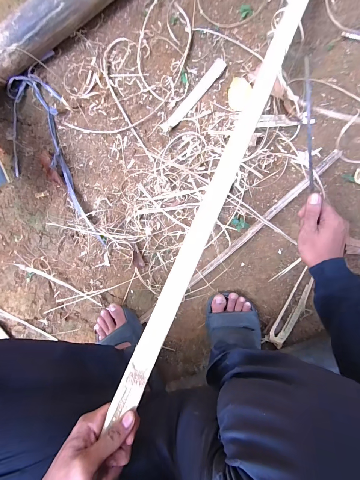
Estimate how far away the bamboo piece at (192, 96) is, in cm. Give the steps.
Edge pixels: (224, 61), (164, 132)
Physical size ≈ 20.1 cm
Size in the image = √((224 − 164)² + (132 − 61)²) = 93 px
Focal length ≈ 240 px
Depth = focal length × physical size / size in the image = 240 × 20.1 / 93 = 51.9 cm
